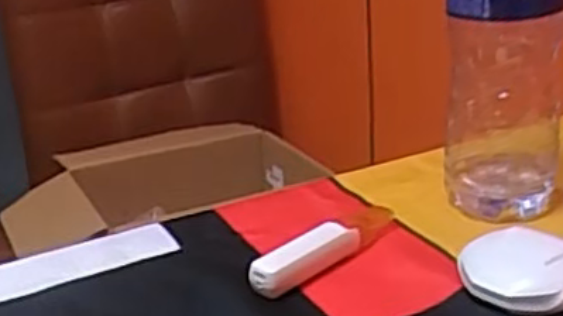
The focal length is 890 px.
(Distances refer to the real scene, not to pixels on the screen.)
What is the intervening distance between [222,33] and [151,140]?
24.1 cm

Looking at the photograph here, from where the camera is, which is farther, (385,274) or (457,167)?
(457,167)

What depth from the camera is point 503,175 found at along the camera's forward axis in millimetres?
551

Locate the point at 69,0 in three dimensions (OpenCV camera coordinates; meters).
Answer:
(-0.315, -0.234, 1.306)

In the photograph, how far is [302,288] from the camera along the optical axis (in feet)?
1.531

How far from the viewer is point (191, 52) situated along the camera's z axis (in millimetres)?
1376

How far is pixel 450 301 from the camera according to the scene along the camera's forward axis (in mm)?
452

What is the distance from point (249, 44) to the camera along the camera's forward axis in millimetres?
1400

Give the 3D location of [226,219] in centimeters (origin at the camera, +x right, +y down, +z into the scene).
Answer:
(-3.4, 3.8, 54.2)

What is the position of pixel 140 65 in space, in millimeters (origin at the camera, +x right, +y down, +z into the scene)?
(-219, -143, 1369)

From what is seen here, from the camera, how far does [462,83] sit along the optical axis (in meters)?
0.515

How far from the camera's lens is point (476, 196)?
0.547m

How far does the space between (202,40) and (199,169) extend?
26.1cm

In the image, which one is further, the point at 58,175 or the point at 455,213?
the point at 58,175

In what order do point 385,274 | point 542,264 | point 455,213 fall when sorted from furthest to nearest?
point 455,213 → point 385,274 → point 542,264

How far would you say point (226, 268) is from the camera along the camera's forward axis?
0.489 metres

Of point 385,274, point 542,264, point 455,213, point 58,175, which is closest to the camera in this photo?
point 542,264

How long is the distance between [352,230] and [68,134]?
95.3 cm

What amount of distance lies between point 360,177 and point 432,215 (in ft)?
0.210

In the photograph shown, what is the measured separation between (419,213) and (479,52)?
11.5cm

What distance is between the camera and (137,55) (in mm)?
1355

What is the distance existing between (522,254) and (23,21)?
0.993 metres
